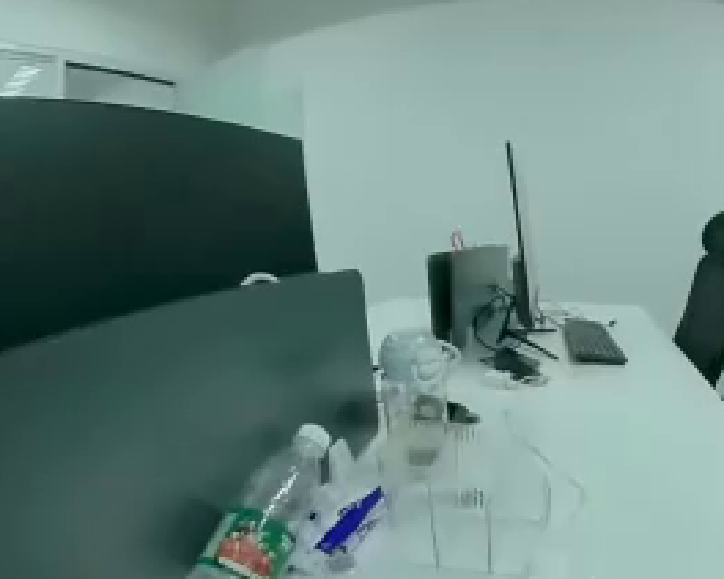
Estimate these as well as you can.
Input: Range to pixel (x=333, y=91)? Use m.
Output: Approximately 2.811 m.
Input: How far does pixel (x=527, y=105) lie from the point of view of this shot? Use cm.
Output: Approximately 230.4 cm.
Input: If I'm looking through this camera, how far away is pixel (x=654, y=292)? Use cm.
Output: Approximately 205.6 cm.
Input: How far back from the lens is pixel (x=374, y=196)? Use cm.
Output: Approximately 275.9 cm.
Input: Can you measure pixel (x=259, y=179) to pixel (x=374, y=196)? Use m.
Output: Approximately 2.167 m.
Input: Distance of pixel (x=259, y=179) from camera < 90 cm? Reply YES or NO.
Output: YES.
